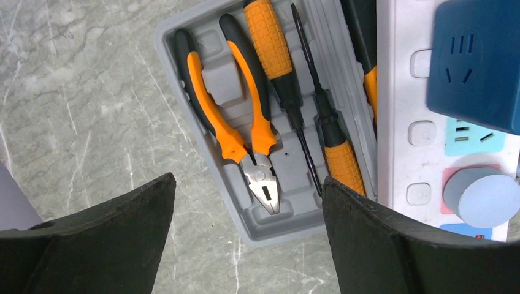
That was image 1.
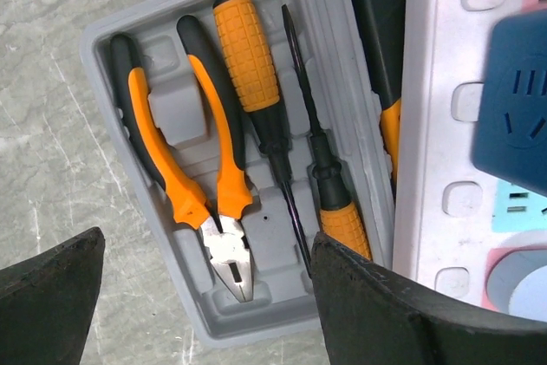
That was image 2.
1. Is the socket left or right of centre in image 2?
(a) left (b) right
b
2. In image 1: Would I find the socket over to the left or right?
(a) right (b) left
a
